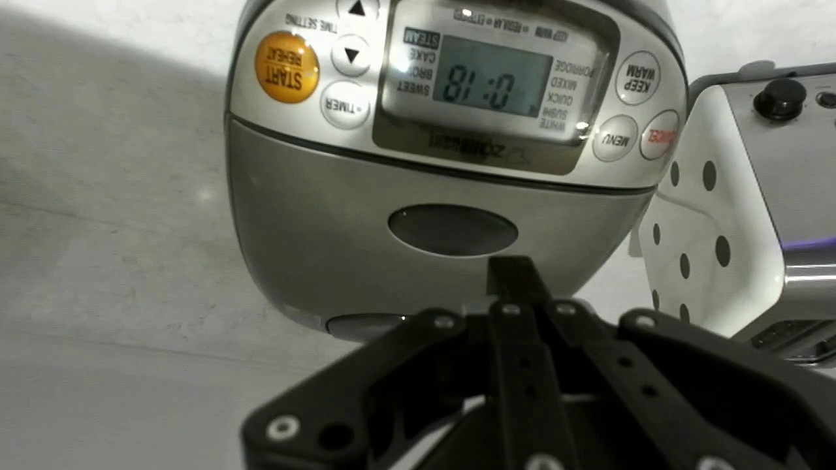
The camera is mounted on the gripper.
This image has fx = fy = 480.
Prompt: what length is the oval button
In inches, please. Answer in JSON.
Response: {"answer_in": 2.4}

